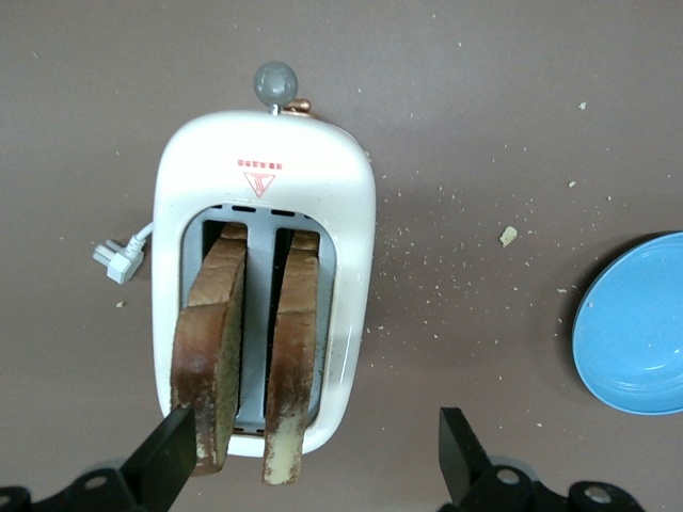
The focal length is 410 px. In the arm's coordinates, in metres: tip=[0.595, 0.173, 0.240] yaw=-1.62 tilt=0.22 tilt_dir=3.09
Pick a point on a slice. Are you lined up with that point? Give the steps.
Slice: at (292, 360)
Where the gripper would land: (327, 322)
Gap right in the image: about -0.011 m
Gap up in the image: about 0.016 m, after correcting for the viewing angle (in raw pixels, the point is below the landing spot)
Image right, in the arm's axes = (cos(yaw), sin(yaw)) = (cos(-1.62), sin(-1.62)) = (-0.049, -0.999)
Image up, in the arm's axes = (-sin(yaw), cos(yaw)) = (0.999, -0.049)
Move = gap right * image right + gap up * image up = -0.011 * (-0.049, -0.999) + 0.016 * (0.999, -0.049) = (0.017, 0.010) m
Goal = tip + move = (0.595, 0.173) + (0.017, 0.010) = (0.612, 0.183) m
Length of the move = sqrt(0.017^2 + 0.010^2) = 0.01972 m
Lined up (within 0.02 m)? 0.01972 < 0.02, so yes
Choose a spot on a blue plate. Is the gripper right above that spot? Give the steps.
Blue plate: at (630, 319)
Where the gripper would land: (327, 322)
Gap right in the image: about 0.301 m
Gap up in the image: about -0.081 m
Image right, in the arm's axes = (cos(yaw), sin(yaw)) = (cos(-1.62), sin(-1.62)) = (-0.049, -0.999)
Image up, in the arm's axes = (-sin(yaw), cos(yaw)) = (0.999, -0.049)
Move = gap right * image right + gap up * image up = 0.301 * (-0.049, -0.999) + (-0.081) * (0.999, -0.049) = (-0.096, -0.297) m
Goal = tip + move = (0.595, 0.173) + (-0.096, -0.297) = (0.499, -0.124) m
Length of the move = sqrt((-0.096)^2 + (-0.297)^2) = 0.312 m
Lined up (within 0.02 m)? 0.312 >= 0.02, so no
